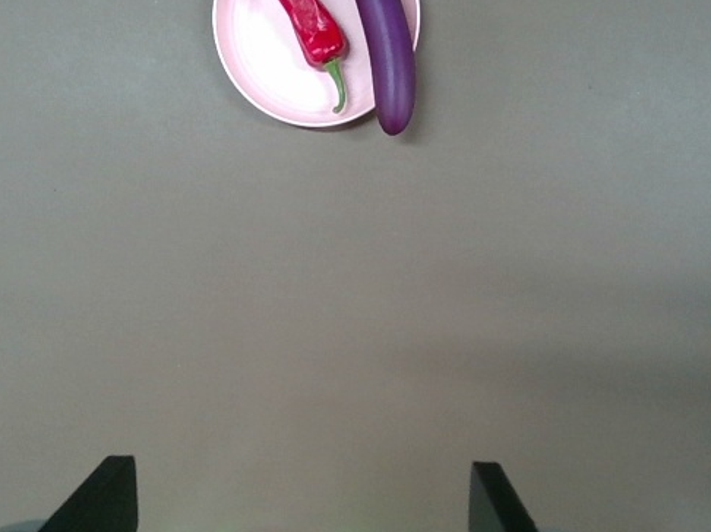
point (x=212, y=281) distance from lens ... 61.8 centimeters.
closest between point (x=136, y=513) and point (x=628, y=269) ... Point (x=136, y=513).
estimated depth of point (x=281, y=70) ... 57.1 centimeters.
